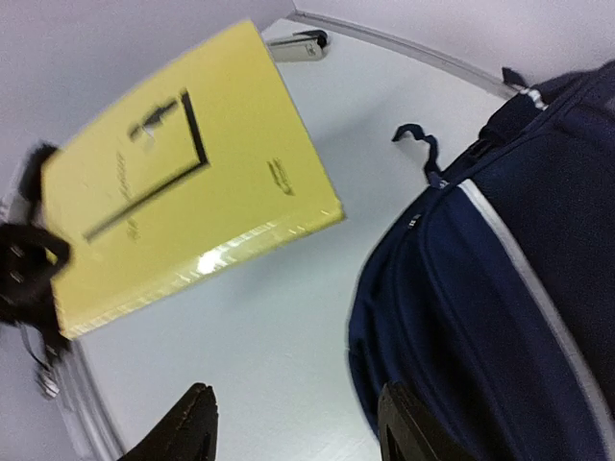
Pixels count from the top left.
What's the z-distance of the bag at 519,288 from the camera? About 0.157 metres.
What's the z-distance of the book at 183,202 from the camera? About 0.176 metres.
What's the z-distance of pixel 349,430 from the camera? About 0.280 metres.
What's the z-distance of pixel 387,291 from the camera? About 0.215 metres.
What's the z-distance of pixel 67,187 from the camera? About 0.212 metres.
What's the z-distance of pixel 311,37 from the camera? About 0.502 metres.
